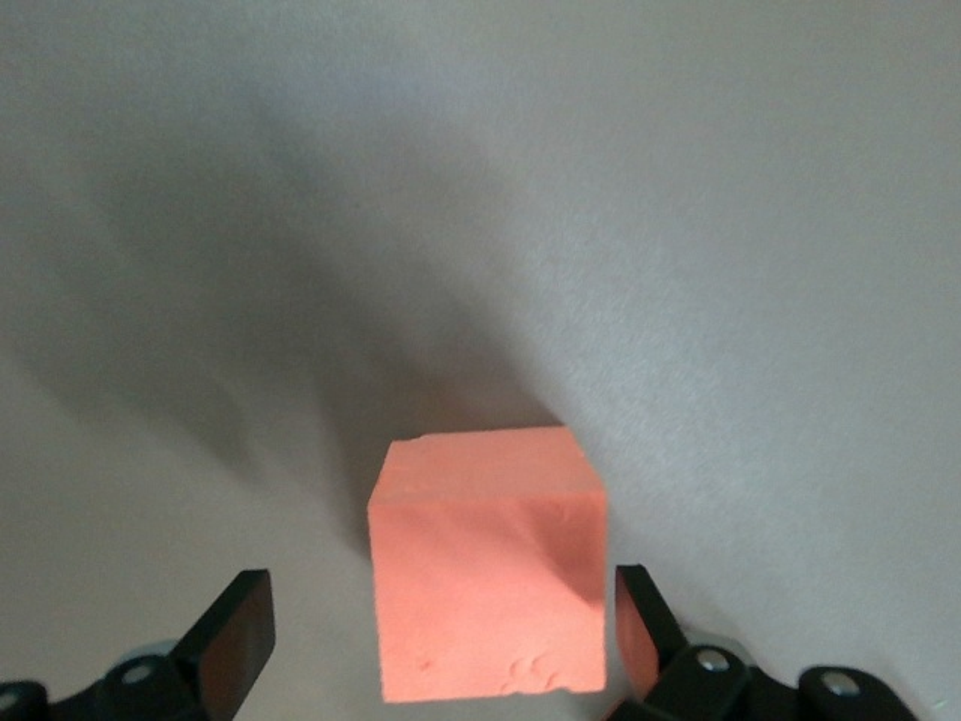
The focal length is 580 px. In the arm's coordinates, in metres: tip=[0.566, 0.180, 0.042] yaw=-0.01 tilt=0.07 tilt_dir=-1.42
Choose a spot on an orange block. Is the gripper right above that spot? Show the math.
Orange block: at (488, 521)
Going straight down, the gripper lands at: (445, 574)
Offset right in the image ≈ 0.012 m
Offset up in the image ≈ 0.023 m
Image right, in the arm's axes = (cos(yaw), sin(yaw)) = (cos(-0.01), sin(-0.01)) = (1.000, -0.010)
Image up, in the arm's axes = (-sin(yaw), cos(yaw)) = (0.010, 1.000)
Move = offset right × image right + offset up × image up = 0.012 × (1.000, -0.010) + 0.023 × (0.010, 1.000) = (0.012, 0.023) m
Target = tip + move = (0.566, 0.180) + (0.012, 0.023) = (0.578, 0.203) m
Length of the move = √(0.012² + 0.023²) = 0.026 m
Lined up (within 0.02 m)? 0.026 ≥ 0.02, so no
